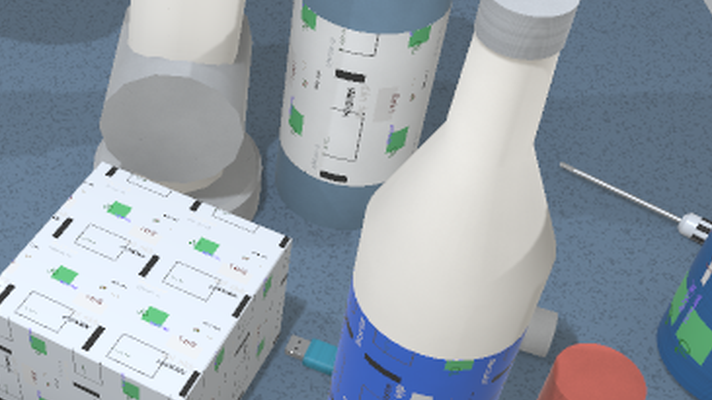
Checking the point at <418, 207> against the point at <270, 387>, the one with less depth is the point at <418, 207>.
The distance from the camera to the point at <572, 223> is 717 millimetres.
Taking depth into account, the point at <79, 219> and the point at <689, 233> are 392 millimetres apart.
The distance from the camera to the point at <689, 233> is 713 millimetres.
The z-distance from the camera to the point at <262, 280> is 533 millimetres.
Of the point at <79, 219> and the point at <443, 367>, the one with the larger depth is the point at <79, 219>.
